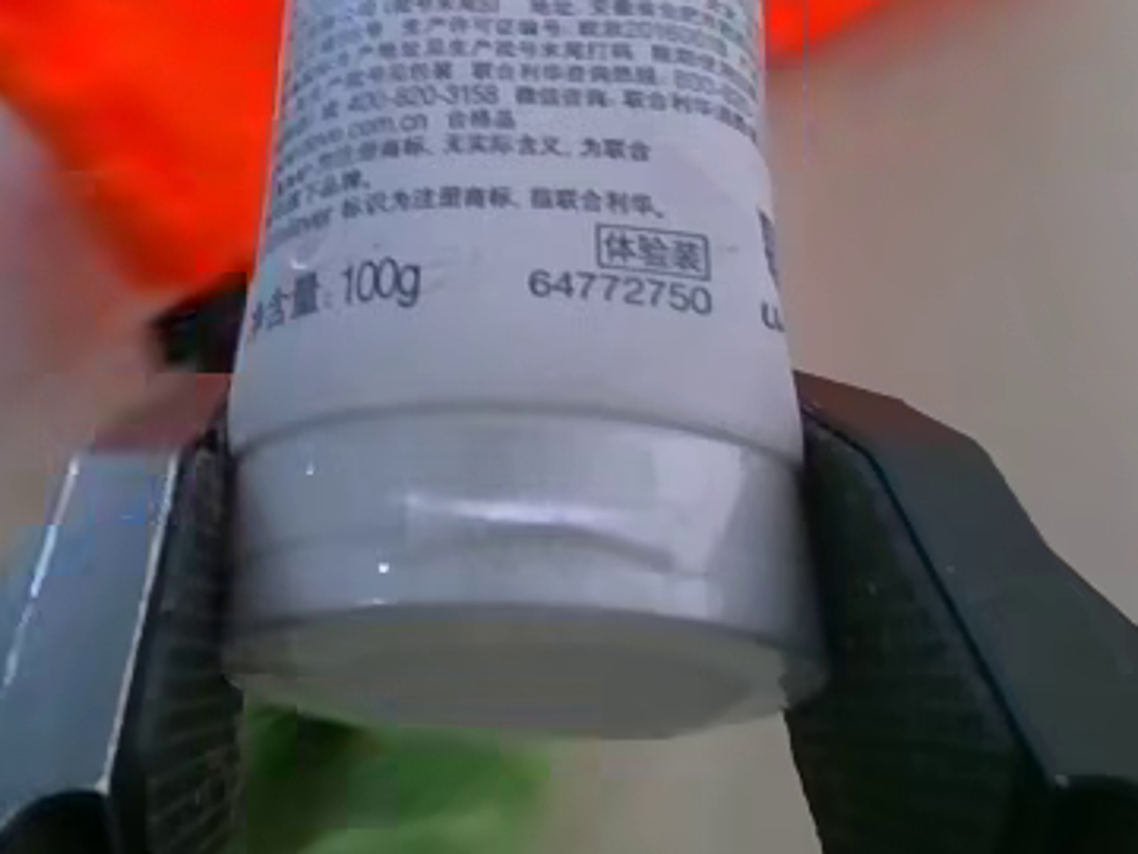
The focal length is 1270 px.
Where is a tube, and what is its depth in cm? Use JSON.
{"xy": [513, 403], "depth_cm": 7.5}
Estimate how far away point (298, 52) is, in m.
0.097
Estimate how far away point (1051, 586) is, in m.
0.064
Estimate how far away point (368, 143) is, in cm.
8.7
